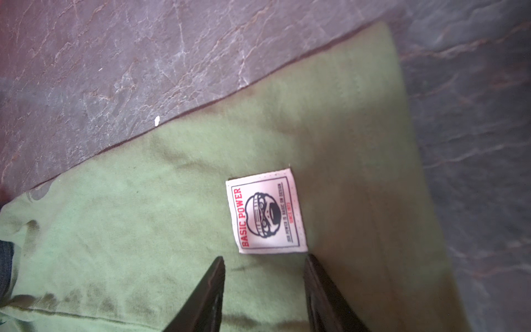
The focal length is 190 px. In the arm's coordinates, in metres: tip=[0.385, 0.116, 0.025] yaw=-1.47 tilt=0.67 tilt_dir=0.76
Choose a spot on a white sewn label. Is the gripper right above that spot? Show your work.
White sewn label: pixel (265, 211)
Spot straight below the gripper: (270, 257)
Error right in the image ≈ -0.003 m
Error up in the image ≈ 0.024 m
Image right, in the arm's axes = (cos(yaw), sin(yaw)) = (cos(-1.47), sin(-1.47)) = (0.101, -0.995)
Image up, in the arm's axes = (-sin(yaw), cos(yaw)) = (0.995, 0.101)
Move = error right × image right + error up × image up = -0.003 × (0.101, -0.995) + 0.024 × (0.995, 0.101) = (0.024, 0.005) m
Goal = tip + move = (0.385, 0.116) + (0.024, 0.005) = (0.409, 0.121) m
Distance to move = √(0.024² + 0.005²) = 0.025 m
Lined up (within 0.02 m)? 0.025 ≥ 0.02, so no
